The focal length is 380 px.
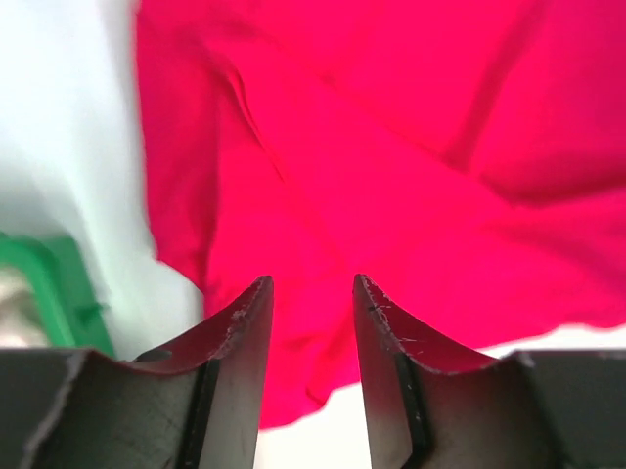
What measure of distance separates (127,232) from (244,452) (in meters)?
0.20

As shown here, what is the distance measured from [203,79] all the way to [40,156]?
109 mm

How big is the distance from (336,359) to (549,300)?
0.16 m

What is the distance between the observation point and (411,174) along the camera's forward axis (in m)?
0.25

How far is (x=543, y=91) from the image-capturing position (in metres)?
0.24

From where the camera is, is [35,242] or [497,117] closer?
[35,242]

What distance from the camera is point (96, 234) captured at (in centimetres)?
24.5

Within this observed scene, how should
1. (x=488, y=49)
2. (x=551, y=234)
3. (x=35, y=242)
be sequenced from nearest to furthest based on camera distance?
(x=35, y=242), (x=488, y=49), (x=551, y=234)

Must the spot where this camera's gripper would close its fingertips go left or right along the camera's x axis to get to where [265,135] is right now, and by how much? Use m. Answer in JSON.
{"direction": "left", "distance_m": 0.026}

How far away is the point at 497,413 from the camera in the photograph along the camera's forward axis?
3.9 centimetres

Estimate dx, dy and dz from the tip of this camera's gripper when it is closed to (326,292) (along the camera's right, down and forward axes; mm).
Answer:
(10, 21, 111)

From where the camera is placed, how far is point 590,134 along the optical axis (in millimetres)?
244

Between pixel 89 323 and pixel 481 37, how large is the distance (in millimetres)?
293

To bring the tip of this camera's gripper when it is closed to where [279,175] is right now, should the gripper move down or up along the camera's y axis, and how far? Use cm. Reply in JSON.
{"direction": "up", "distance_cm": 5.5}

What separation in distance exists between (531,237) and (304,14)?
0.20m

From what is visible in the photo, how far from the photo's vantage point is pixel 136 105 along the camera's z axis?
8.88 inches

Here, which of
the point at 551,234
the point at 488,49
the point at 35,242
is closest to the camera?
the point at 35,242

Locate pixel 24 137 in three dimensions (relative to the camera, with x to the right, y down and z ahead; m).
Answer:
(-0.171, -0.058, 0.225)

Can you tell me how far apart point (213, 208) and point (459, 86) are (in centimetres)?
17.1

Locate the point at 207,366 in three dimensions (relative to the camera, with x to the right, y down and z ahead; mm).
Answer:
(-18, 22, 65)

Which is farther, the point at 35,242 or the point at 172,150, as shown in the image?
the point at 172,150

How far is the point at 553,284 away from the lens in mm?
273

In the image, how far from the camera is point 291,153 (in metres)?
0.23

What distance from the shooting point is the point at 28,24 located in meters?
0.21

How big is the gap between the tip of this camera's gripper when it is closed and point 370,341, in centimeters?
5.1

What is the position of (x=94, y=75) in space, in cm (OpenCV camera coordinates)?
(-12.6, -9.2, 21.9)
